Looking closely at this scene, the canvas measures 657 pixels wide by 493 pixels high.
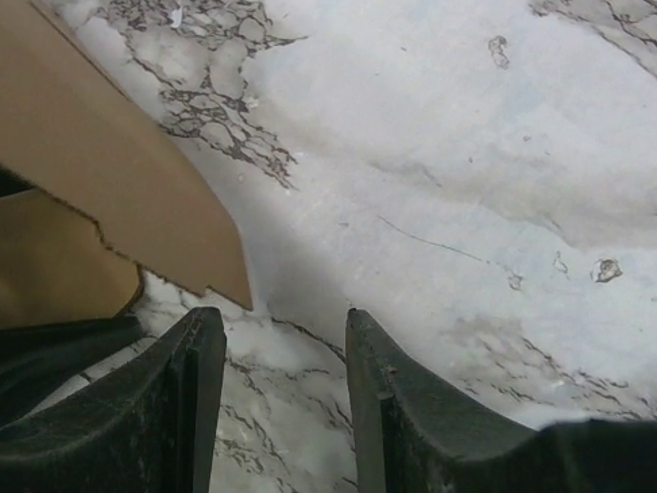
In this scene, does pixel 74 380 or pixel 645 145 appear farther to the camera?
pixel 74 380

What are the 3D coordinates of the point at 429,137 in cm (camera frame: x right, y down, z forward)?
(3.3, -3.6, 19.5)

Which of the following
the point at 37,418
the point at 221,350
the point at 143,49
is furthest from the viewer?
the point at 143,49

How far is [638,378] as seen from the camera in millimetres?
164

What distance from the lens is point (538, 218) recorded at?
0.592 feet

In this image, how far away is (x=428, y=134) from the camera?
0.641 ft

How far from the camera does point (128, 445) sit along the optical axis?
0.073 m

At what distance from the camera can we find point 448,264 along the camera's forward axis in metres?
0.184

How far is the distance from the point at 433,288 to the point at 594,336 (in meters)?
0.047

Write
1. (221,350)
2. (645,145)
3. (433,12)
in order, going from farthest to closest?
(433,12)
(645,145)
(221,350)

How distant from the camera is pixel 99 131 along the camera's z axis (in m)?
0.158

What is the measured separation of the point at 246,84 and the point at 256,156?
0.030m

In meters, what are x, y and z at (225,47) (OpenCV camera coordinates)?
(-0.040, -0.077, 0.225)

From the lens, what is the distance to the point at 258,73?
0.218 metres

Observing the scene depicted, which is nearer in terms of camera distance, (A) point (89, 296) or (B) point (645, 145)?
(B) point (645, 145)

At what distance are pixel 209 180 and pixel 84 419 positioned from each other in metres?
0.145

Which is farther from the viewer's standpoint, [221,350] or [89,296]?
[89,296]

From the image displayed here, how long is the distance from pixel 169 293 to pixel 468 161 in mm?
113

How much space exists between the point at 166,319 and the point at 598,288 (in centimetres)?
14.0

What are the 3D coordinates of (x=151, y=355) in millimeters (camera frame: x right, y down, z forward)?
(-32, 20, 104)

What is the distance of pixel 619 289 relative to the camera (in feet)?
0.558

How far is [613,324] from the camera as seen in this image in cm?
16.8
